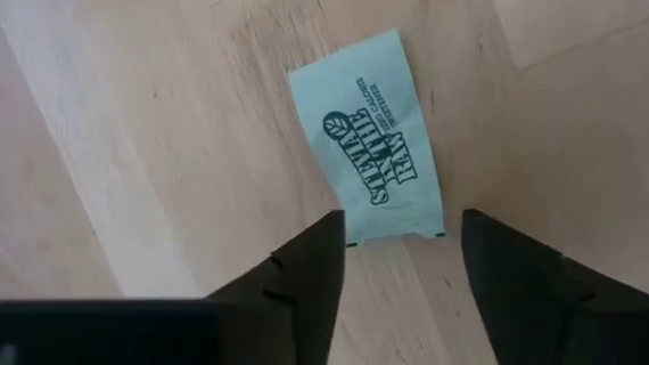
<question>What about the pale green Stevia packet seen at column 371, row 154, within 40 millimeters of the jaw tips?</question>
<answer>Yep.</answer>
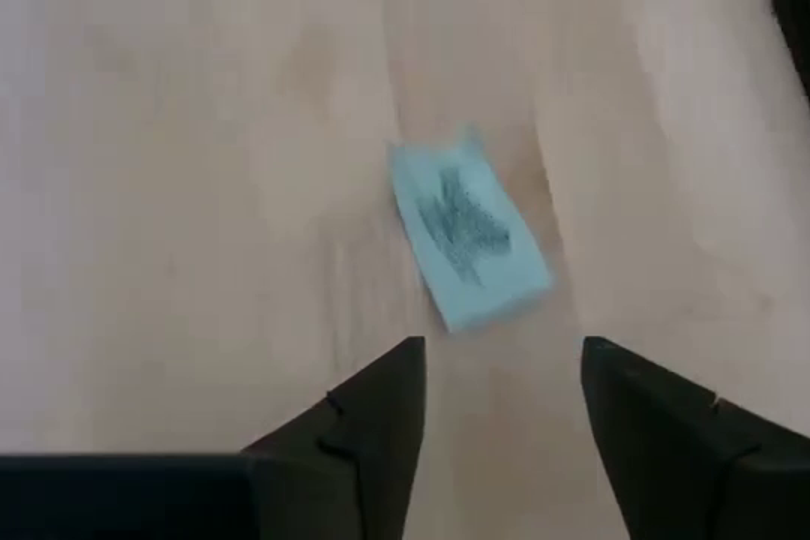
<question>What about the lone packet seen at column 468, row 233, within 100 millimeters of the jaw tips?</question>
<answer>Yep.</answer>
